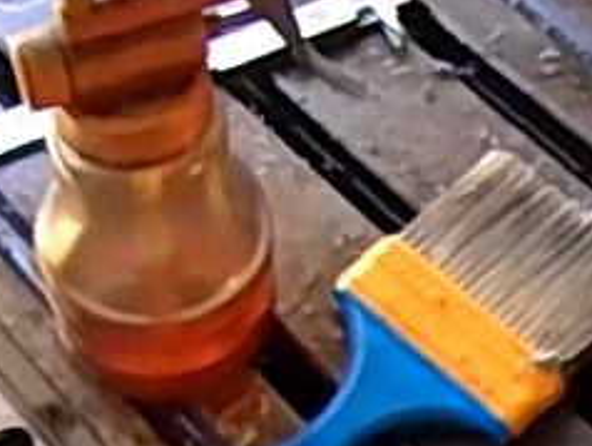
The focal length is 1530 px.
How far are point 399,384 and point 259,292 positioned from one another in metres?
0.053

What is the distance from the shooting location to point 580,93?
0.534 m

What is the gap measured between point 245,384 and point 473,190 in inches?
3.82

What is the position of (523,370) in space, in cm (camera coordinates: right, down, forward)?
(6.8, 4.4, 45.9)

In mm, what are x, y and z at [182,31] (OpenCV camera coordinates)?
(-28, -48, 383)

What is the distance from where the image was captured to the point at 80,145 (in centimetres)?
39.2

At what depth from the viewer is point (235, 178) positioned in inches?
17.33

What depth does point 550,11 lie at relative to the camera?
1.836ft

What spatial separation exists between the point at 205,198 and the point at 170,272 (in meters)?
0.035

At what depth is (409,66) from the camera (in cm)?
54.4

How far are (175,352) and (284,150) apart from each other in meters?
0.091

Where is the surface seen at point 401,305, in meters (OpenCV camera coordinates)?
(0.032, 0.025, 0.471)

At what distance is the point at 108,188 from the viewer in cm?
41.9

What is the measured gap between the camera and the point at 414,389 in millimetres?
462

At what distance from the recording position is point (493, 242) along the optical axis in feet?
1.598

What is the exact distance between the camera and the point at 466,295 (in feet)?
1.555
